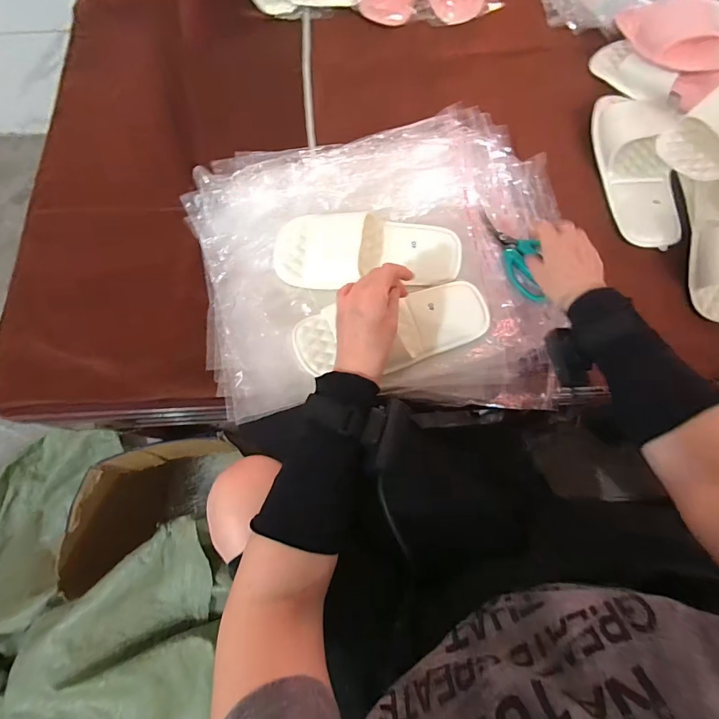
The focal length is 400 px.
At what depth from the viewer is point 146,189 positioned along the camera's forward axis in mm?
752

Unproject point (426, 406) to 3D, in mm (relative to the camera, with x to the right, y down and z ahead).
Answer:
(86, 60, 508)

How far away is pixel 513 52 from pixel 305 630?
2.890 ft

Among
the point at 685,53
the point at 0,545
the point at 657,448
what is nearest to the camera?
the point at 657,448

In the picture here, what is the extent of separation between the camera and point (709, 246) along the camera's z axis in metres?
0.531

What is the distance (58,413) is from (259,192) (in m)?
0.474

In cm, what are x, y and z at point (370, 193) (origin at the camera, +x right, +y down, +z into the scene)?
(1.6, -23.2, 55.0)

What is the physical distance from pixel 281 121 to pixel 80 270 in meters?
0.421

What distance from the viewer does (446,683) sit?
0.279m

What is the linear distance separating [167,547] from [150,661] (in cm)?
19.5

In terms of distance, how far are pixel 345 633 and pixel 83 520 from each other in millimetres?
769

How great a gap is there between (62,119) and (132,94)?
0.132 metres

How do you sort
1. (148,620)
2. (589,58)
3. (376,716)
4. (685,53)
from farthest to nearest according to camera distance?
1. (148,620)
2. (589,58)
3. (685,53)
4. (376,716)

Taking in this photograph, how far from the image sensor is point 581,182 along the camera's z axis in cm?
61.2

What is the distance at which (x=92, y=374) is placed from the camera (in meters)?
0.676

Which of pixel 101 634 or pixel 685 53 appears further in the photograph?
pixel 101 634

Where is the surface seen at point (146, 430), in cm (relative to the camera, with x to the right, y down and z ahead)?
(-42.0, 14.0, 78.6)

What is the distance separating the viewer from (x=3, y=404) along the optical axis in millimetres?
557

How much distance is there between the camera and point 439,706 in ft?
0.884

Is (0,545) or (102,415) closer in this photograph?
(102,415)

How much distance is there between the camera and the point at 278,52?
27.42 inches

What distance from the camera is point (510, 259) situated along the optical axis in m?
0.553

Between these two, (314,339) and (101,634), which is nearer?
(314,339)
